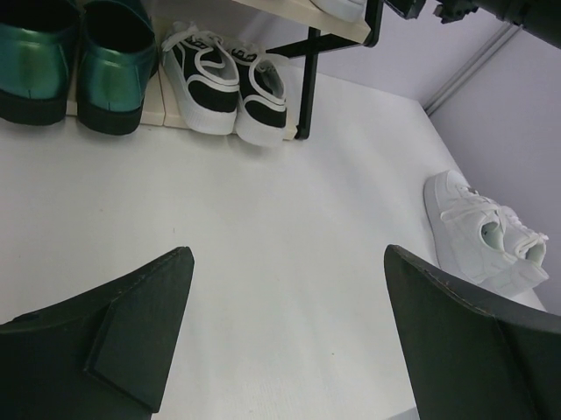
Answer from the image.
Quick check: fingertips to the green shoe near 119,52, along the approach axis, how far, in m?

~0.282 meters

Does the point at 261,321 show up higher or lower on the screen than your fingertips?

Lower

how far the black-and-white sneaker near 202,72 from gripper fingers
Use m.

~0.384 meters

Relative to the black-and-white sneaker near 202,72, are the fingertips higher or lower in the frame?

Lower

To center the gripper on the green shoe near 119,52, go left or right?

Left

